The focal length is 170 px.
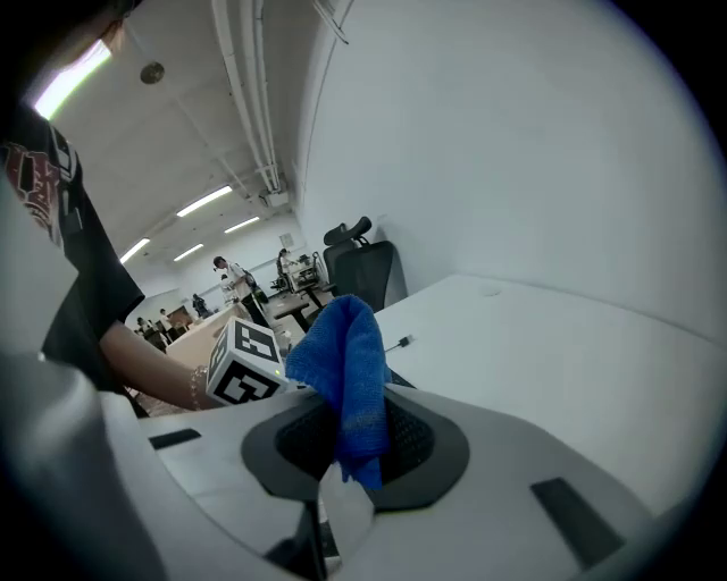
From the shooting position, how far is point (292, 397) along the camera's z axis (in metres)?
0.080

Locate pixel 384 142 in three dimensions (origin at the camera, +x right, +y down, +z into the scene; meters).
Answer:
(0.102, -0.680, 0.601)

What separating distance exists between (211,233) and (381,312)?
19.092 feet

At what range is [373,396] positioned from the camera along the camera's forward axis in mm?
84

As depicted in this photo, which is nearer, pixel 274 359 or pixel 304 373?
pixel 304 373

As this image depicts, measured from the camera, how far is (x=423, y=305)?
47.5cm

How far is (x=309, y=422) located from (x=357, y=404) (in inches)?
1.00

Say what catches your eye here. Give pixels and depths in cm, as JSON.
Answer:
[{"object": "cloth", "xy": [345, 370], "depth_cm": 9.4}]

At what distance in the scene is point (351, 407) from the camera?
0.080 m

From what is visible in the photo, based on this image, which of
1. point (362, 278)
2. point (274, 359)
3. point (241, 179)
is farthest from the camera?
point (241, 179)

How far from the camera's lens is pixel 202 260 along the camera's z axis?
3.879 metres

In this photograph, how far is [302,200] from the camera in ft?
9.643

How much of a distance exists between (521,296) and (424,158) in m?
0.538

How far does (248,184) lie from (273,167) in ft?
4.606

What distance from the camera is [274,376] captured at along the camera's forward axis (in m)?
0.147

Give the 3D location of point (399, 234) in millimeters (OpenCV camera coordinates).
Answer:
(197, -326, 850)

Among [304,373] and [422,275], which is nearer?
[304,373]

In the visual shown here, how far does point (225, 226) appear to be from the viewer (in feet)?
12.903
